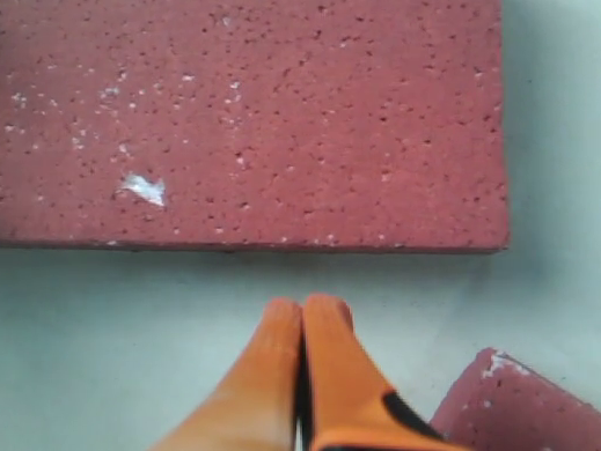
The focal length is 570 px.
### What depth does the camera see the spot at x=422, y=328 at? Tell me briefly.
Its depth is about 222 millimetres.

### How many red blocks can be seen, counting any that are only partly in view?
Two red blocks can be seen.

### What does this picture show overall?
Orange gripper fingers reach in over a pale surface, with a large pitted red brick-like slab above them and part of another red block at the lower right.

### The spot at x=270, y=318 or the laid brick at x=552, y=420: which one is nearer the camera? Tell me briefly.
That would be the spot at x=270, y=318.

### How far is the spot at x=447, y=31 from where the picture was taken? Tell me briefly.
Somewhere near 182 millimetres.

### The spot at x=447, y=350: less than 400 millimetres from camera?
yes

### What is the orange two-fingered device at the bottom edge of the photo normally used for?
It is normally used for grasping and moving things.

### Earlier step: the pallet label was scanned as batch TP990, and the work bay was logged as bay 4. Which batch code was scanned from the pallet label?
The batch code was TP990.

